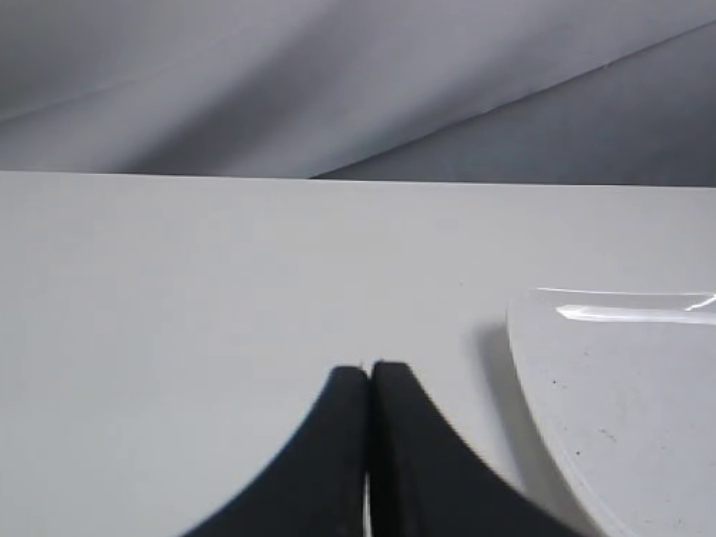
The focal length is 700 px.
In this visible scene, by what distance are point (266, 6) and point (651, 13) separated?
41.5 cm

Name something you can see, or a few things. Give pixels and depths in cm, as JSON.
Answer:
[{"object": "plate", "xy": [688, 438], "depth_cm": 38.4}]

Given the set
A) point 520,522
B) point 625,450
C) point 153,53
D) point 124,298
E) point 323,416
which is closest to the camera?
point 520,522

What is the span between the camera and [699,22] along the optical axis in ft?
2.526

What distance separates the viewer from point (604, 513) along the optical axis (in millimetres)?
328

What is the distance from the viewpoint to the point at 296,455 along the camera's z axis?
0.085 metres

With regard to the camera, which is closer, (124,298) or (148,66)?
(124,298)

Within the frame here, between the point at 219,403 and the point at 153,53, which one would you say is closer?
the point at 219,403

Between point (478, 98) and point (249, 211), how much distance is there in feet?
1.076

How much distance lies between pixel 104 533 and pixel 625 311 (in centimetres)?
35.1

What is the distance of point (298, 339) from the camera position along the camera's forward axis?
45.1 cm

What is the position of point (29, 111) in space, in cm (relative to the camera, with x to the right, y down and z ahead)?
(-34.5, -16.5, 74.4)

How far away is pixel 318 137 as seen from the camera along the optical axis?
0.791 metres

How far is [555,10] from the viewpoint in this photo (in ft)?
2.457

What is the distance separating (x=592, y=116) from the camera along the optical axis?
0.816 meters

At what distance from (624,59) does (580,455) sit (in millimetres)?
560

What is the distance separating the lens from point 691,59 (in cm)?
79.0

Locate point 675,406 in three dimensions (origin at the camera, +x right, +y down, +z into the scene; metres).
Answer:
(0.182, 0.079, 0.405)
